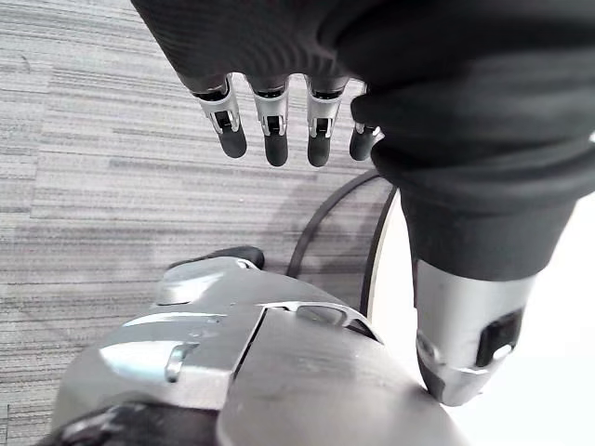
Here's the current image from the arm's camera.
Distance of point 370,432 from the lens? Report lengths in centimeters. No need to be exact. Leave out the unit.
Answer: 8
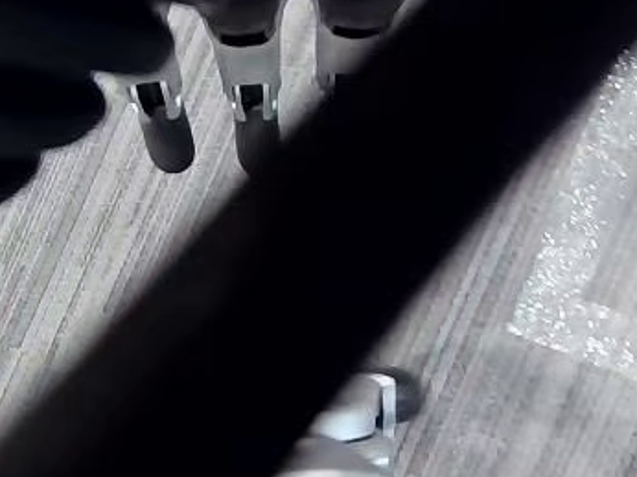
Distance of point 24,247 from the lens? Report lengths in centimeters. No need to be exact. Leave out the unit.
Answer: 74
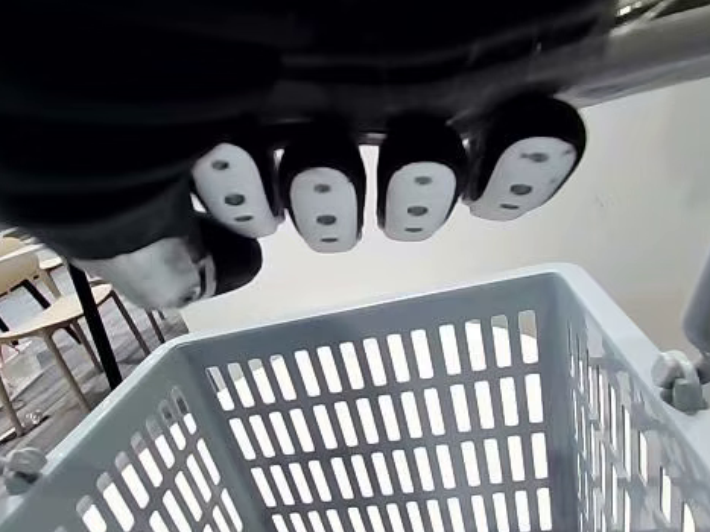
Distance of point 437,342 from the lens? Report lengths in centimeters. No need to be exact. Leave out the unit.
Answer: 28
